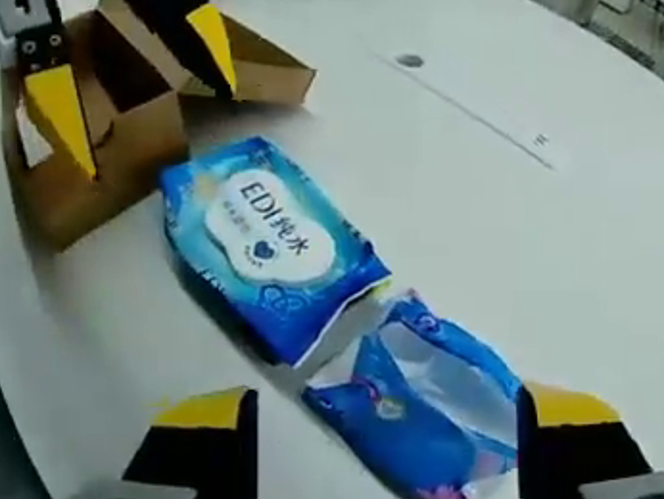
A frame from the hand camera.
The camera depth at the point at 480,25 is sixty-two centimetres.
Checking the point at 98,459 against the point at 127,300, the farther from the camera turns out to be the point at 127,300.
The estimated depth of the point at 361,471 from the camera is twenty-three centimetres.
Of the two, the point at 334,254 and the point at 461,229, the farther is the point at 461,229.
The straight-line distance between the point at 461,229 and the point at 480,25 is fifty centimetres.
The segment joining the point at 121,308 and the point at 98,459 has a length of twelve centimetres.
